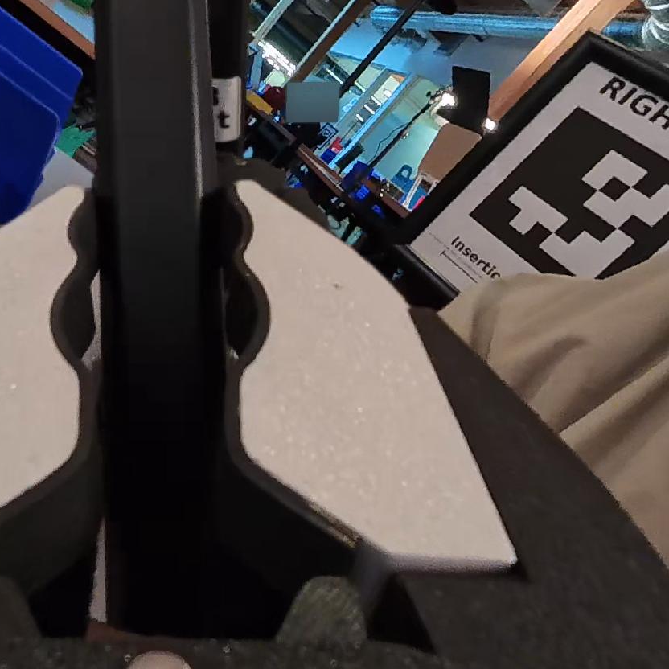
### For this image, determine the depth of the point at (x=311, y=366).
Roughly 0.087 m.

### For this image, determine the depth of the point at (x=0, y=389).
Roughly 0.074 m.

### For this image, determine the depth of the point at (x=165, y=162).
Roughly 0.115 m.

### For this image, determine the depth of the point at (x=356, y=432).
Roughly 0.080 m.

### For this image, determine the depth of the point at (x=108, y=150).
Roughly 0.112 m.

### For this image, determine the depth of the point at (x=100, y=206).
Roughly 0.115 m.

